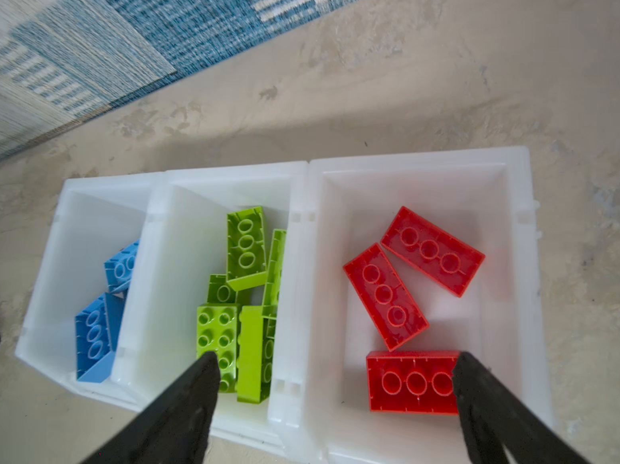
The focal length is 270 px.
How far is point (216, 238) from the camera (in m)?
0.243
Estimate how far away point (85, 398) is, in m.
0.284
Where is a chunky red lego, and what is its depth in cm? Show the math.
Location: (398, 318)
Opposite edges: (365, 308), (403, 284)
Size in the image = √((403 − 365)² + (308 − 284)²) = 45 px
Real size ≈ 3.1 cm
Depth = focal length × real size / size in the image = 270 × 3.1 / 45 = 18.6 cm
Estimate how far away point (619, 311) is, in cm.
17.1
